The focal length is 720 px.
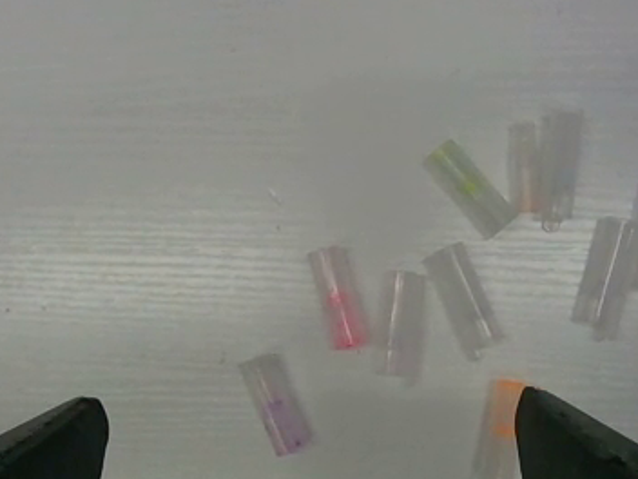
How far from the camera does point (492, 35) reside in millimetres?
280

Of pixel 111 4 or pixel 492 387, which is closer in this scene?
pixel 492 387

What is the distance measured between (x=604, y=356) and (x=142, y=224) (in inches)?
7.33

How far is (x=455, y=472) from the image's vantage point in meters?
0.264

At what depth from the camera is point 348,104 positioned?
11.20 inches

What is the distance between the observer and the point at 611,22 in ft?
0.903

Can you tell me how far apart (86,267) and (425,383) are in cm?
14.3

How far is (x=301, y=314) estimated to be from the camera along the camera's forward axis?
0.278 meters

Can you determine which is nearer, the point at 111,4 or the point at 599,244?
the point at 599,244

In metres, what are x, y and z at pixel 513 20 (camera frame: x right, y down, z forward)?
(0.074, -0.082, 0.280)

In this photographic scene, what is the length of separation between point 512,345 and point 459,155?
75 millimetres

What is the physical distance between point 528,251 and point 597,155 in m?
0.044

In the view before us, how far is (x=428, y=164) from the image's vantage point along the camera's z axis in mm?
278

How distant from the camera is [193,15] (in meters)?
0.296

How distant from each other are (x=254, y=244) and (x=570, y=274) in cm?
12.1

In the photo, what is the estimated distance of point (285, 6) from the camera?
0.292 meters

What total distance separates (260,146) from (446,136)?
0.072 metres

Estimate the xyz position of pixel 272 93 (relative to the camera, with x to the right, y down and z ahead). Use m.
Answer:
(-0.018, -0.056, 0.289)

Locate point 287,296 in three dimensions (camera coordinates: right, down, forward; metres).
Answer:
(-0.012, 0.023, 0.280)

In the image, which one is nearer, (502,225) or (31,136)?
(502,225)

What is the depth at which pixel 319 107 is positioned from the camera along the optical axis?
28.6 centimetres
